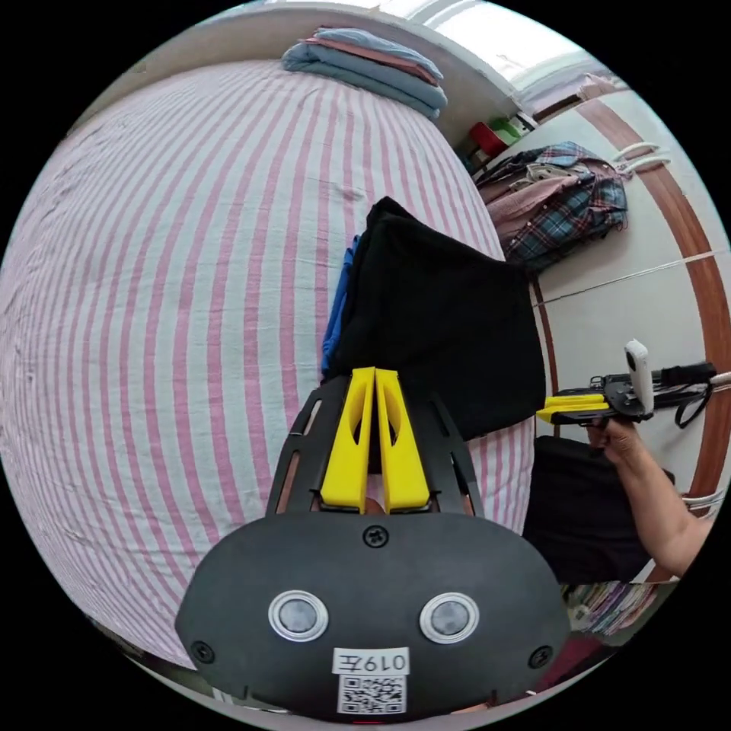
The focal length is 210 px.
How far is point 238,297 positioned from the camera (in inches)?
7.22

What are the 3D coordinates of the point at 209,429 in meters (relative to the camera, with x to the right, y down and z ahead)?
(-0.148, 0.055, 0.161)

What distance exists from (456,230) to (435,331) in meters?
0.25

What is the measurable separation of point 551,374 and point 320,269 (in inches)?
42.10

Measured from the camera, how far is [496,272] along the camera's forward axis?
257 mm

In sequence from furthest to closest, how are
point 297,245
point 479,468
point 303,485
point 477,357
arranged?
point 479,468 → point 477,357 → point 297,245 → point 303,485

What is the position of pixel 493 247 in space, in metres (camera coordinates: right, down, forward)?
(0.257, -0.254, 0.361)

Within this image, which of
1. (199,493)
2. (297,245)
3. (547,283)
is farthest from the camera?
(547,283)

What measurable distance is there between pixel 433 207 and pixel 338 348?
0.33m

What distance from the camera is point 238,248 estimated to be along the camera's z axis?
0.604 ft

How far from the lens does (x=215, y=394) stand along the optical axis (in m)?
0.17

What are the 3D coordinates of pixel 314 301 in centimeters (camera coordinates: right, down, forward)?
(-5.9, -7.2, 21.4)

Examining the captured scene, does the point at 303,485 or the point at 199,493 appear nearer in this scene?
the point at 303,485

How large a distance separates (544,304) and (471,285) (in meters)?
0.90

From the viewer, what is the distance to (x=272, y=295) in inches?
7.77

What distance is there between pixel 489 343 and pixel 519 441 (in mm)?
208

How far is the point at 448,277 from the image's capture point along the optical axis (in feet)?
0.74

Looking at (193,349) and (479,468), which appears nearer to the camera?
(193,349)

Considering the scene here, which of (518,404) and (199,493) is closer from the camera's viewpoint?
(199,493)

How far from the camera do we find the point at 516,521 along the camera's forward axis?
323 mm

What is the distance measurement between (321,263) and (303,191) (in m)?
0.12

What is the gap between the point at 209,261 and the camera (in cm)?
17.1

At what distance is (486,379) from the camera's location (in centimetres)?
25.3
